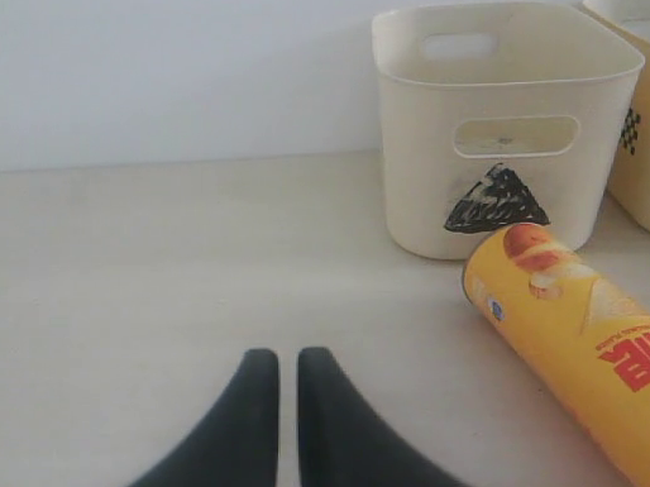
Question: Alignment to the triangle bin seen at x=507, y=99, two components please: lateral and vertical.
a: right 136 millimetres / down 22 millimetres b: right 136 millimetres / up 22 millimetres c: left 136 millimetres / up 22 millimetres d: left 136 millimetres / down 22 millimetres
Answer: b: right 136 millimetres / up 22 millimetres

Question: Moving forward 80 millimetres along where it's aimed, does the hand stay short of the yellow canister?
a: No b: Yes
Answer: b: Yes

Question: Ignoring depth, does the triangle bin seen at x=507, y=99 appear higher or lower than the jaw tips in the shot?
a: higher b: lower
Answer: a: higher

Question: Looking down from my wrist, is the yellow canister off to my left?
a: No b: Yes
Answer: a: No

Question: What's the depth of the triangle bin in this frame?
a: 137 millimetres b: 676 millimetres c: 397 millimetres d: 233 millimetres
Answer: c: 397 millimetres

